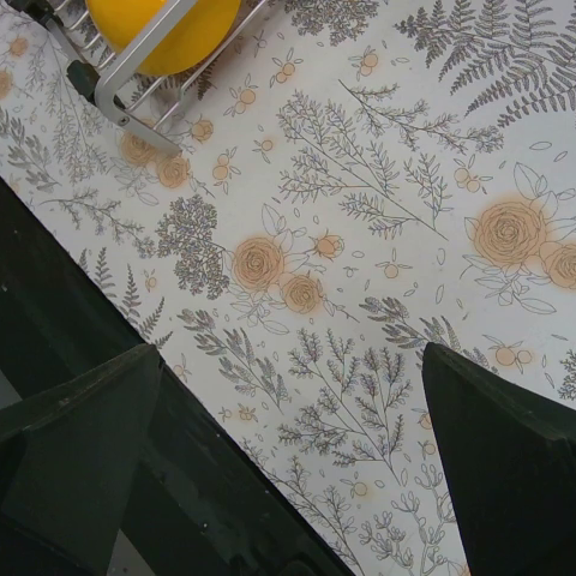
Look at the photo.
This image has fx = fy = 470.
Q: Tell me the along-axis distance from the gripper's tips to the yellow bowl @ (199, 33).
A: About 23.3 centimeters along the axis.
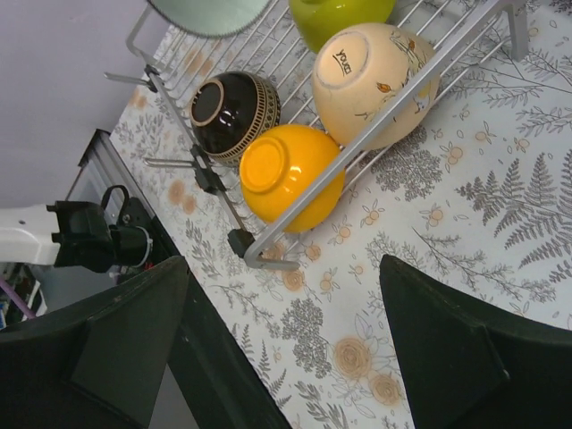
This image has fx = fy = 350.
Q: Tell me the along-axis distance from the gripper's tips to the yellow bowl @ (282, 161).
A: About 15.4 centimeters along the axis.
